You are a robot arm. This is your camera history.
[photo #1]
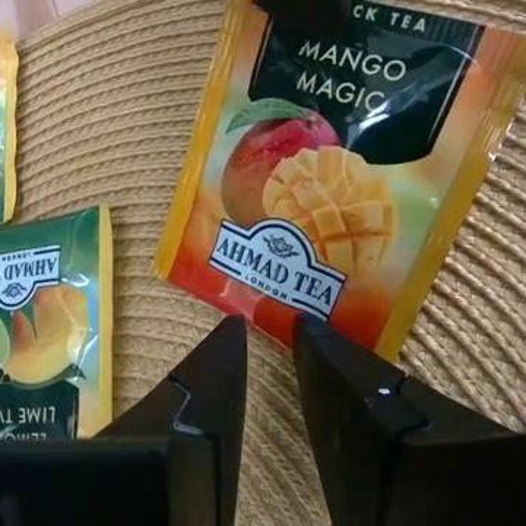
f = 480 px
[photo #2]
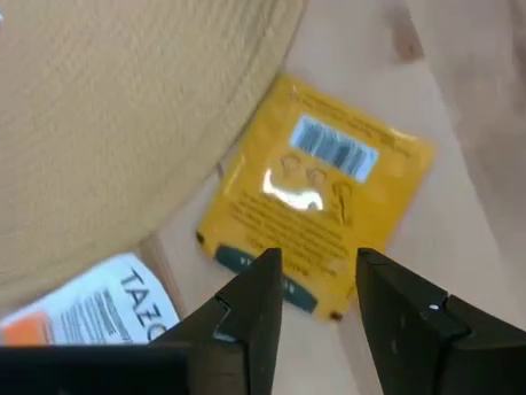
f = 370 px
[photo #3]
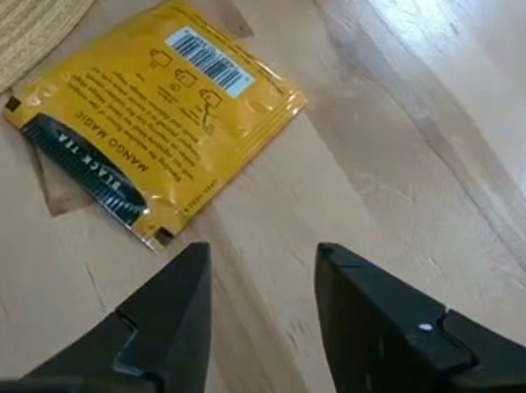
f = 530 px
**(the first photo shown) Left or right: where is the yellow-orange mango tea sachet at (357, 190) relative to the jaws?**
Right, judging by the image.

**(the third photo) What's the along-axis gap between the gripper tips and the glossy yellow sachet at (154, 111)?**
Looks like 0.063 m.

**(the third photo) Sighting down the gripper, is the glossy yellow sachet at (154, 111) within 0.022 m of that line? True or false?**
False

